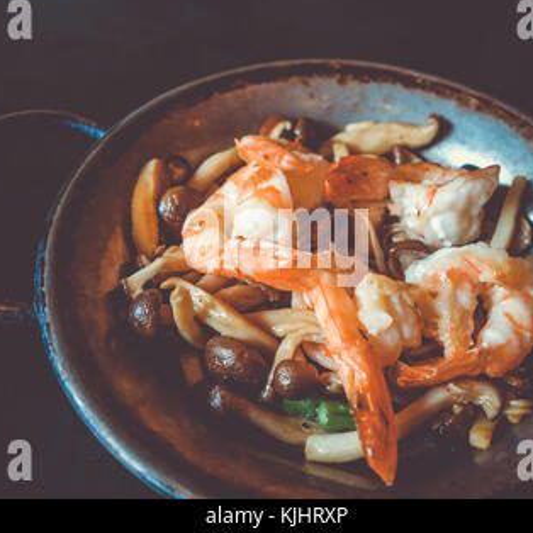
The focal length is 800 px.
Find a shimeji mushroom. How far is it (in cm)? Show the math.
Position in the image: (408, 418)
Opposite edges: (306, 457), (494, 387)
Span in the image = √((494 - 306)² + (457 - 387)²) = 201 px
Physical span ≈ 5.8 cm
Distance from the camera = focal length × physical span / span in the image = 800 × 5.8 / 201 = 23.1 cm
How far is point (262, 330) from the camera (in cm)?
24.2
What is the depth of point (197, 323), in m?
0.242
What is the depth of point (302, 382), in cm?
22.3
